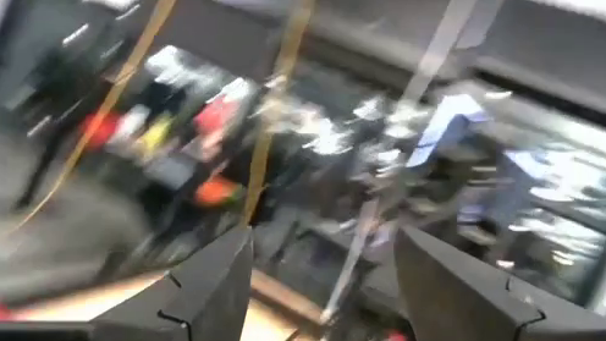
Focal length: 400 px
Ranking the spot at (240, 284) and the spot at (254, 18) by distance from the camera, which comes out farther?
The spot at (254, 18).

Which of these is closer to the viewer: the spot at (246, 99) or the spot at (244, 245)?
The spot at (244, 245).

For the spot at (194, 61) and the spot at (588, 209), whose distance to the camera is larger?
The spot at (194, 61).

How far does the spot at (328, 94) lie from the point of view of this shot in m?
3.22 m.

